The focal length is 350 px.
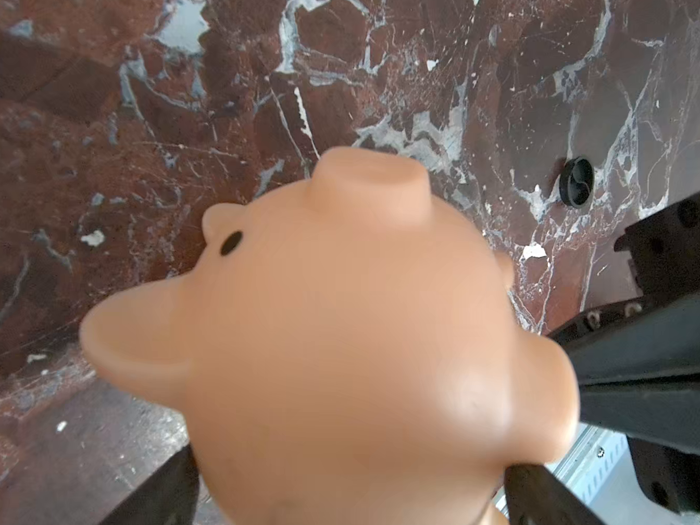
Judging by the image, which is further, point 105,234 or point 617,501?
point 617,501

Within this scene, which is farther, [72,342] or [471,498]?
[72,342]

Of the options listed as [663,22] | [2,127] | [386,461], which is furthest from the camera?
[663,22]

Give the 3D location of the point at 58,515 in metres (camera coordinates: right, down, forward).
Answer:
(-0.108, 0.088, 0.128)

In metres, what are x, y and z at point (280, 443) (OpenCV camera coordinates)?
(-0.014, 0.035, 0.072)

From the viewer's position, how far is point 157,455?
0.143 m

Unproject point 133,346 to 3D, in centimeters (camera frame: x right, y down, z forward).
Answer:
(-5.1, 1.9, 8.3)

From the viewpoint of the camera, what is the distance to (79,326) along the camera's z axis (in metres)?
0.124

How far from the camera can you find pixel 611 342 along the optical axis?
0.331 feet

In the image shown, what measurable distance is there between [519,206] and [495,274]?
0.178 m

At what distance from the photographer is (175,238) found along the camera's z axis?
0.446ft

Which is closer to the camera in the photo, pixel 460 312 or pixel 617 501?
pixel 460 312

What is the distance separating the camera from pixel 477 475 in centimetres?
7.7

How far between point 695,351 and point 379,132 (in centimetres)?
14.1

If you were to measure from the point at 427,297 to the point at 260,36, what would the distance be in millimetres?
125

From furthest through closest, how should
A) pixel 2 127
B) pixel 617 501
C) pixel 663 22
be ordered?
pixel 617 501
pixel 663 22
pixel 2 127

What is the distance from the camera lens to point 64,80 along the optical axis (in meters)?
0.114

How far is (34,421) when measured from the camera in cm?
12.1

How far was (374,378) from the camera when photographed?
0.231 ft

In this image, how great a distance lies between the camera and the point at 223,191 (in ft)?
0.468

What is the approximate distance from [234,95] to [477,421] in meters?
0.136

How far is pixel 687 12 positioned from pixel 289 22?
15.79 inches

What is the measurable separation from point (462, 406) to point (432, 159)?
0.149 m
